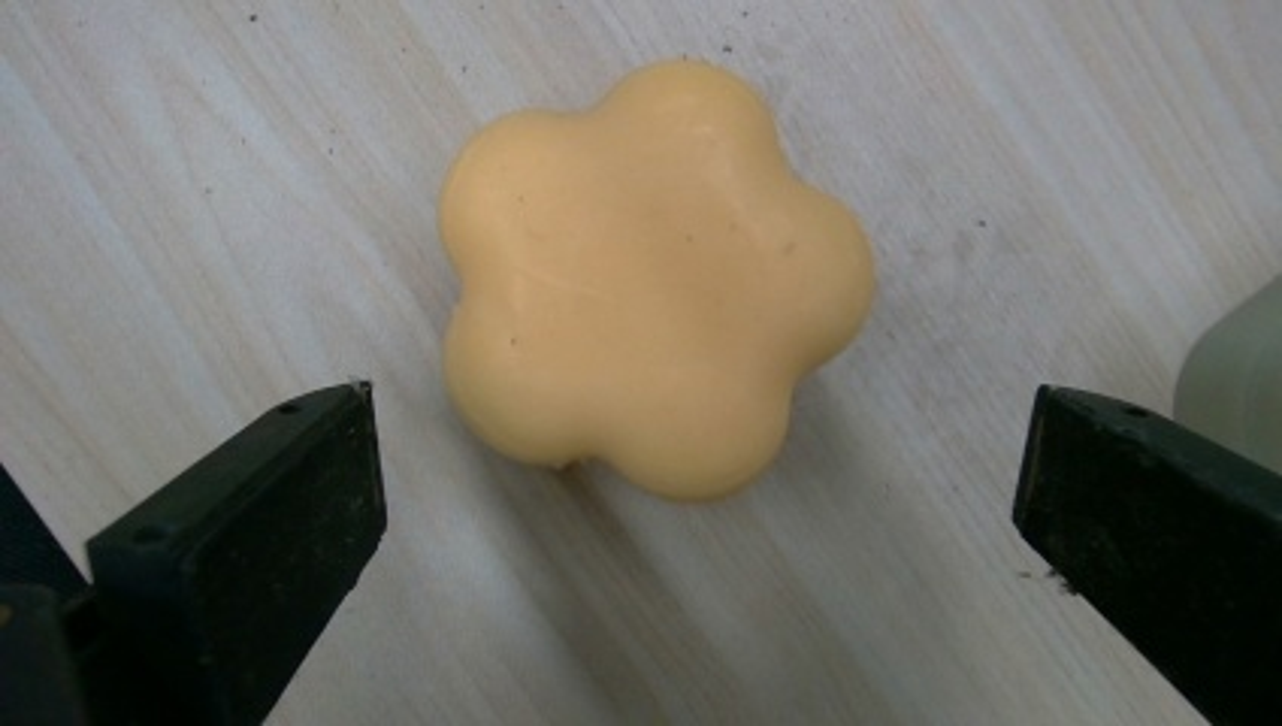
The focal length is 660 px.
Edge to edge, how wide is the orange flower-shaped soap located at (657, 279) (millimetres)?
Approximately 57 millimetres.
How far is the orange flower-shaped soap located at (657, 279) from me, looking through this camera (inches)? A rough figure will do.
The camera is 3 inches from the orange flower-shaped soap located at (657, 279).
